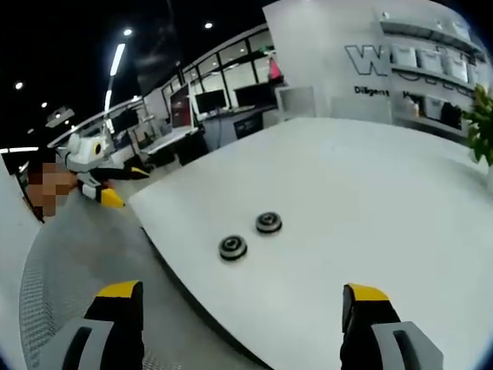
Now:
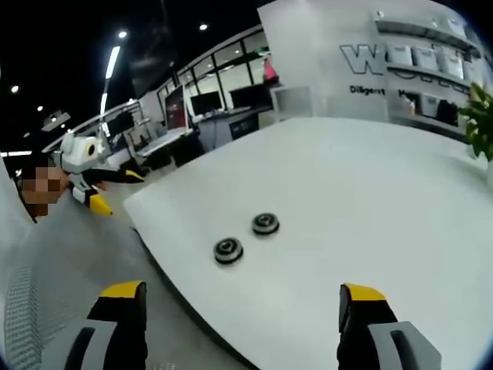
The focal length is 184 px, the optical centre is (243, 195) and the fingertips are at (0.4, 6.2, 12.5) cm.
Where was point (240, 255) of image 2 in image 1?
[245, 252]
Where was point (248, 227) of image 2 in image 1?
[251, 225]
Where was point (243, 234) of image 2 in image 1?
[247, 232]
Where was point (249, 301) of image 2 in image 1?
[253, 296]
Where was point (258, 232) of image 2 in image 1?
[262, 231]
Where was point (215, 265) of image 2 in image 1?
[220, 261]
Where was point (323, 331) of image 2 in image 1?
[326, 330]
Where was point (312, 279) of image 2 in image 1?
[313, 276]
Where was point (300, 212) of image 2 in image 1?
[302, 212]
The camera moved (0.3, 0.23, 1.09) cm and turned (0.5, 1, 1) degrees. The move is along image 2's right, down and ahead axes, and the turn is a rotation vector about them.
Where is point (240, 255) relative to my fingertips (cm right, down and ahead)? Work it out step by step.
Same point in image 1: (245, 252)
Lens distortion: small
Corrected for the turn = (245, 252) rotated by (-0.5, -1, -1) degrees = (243, 254)
Shift in x = 243 - 240 = 3 px, too small to triangulate
Depth by eye: about 25.1 cm
Right of the camera: about -0.3 cm
Down from the camera: about 8.5 cm
From the fingertips = (right, down, depth) - fingertips = (-0.3, 8.5, 25.1) - (0.4, 6.2, 12.5) = (-0.7, 2.3, 12.6) cm
If I closed now, would that point be between the fingertips? no
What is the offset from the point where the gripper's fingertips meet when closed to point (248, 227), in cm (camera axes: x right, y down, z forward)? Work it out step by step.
Same point in image 1: (251, 225)
Lens distortion: small
Corrected for the turn = (251, 225) rotated by (-0.5, -1, -1) degrees = (248, 227)
Shift in x = 248 - 248 = 0 px, too small to triangulate
Depth by eye: about 31.2 cm
Right of the camera = (x - centre x) * depth / focal length = (248 - 243) * 31.2 / 184 = 0.8 cm
Down from the camera = (y - centre y) * depth / focal length = (227 - 195) * 31.2 / 184 = 5.4 cm
From the fingertips = (right, down, depth) - fingertips = (0.8, 5.4, 31.2) - (0.4, 6.2, 12.5) = (0.4, -0.8, 18.7) cm
If I closed now, would that point be between the fingertips? no
